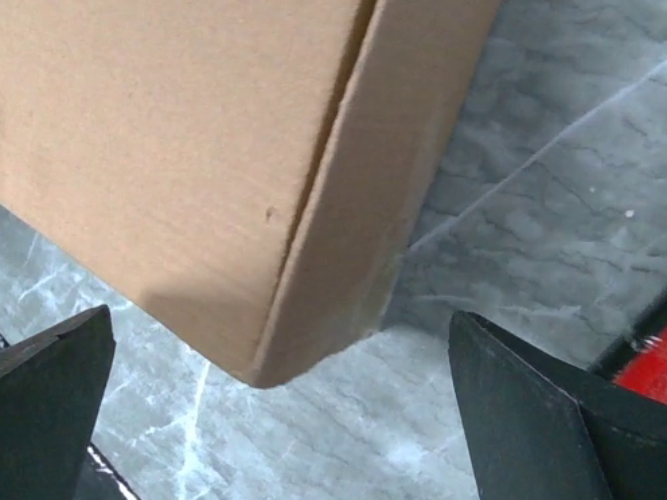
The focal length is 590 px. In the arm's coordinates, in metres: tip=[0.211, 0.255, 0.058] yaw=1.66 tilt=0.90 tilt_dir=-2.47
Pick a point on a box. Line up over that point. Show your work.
Box: at (187, 89)
Going straight down, the gripper lands at: (281, 324)
Offset right in the picture ≈ -0.011 m
Offset up in the picture ≈ 0.057 m
Picture right, in the arm's axes = (cos(yaw), sin(yaw)) = (cos(1.66), sin(1.66)) = (-0.089, 0.996)
Picture up, in the arm's axes = (-sin(yaw), cos(yaw)) = (-0.996, -0.089)
Move = offset right × picture right + offset up × picture up = -0.011 × (-0.089, 0.996) + 0.057 × (-0.996, -0.089) = (-0.056, -0.016) m
Goal = tip + move = (0.211, 0.255) + (-0.056, -0.016) = (0.155, 0.239) m
Length of the move = √((-0.056)² + (-0.016)²) = 0.058 m
Lined up already (within 0.02 m)? 0.058 ≥ 0.02, so no
